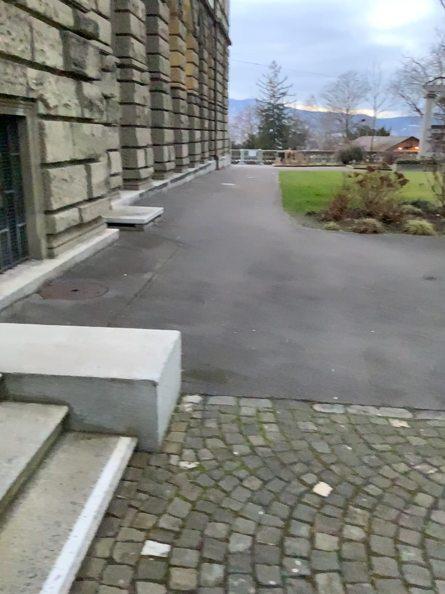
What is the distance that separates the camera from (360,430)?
296cm

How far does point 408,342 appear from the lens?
169 inches

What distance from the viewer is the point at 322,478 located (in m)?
2.53

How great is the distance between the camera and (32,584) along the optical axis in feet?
5.88

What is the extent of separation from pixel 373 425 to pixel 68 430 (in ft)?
5.41

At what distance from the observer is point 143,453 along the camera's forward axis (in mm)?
2654

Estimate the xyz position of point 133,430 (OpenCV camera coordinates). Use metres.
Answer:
(-0.44, 0.66, 2.65)

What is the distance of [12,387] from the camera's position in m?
2.65

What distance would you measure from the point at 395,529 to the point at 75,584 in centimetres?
127

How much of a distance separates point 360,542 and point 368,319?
2.86m

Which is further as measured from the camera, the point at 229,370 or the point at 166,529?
the point at 229,370

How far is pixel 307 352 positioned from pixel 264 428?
3.85 ft

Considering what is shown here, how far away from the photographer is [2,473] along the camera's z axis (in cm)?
212

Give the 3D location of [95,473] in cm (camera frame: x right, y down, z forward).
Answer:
(-55, 77, 235)

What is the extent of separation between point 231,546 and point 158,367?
3.09 ft

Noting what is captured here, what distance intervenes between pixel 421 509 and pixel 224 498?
85cm

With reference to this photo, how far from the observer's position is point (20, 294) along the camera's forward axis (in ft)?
16.1

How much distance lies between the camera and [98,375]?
2609 millimetres

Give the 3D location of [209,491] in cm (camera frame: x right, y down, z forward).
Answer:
(-6, 87, 242)
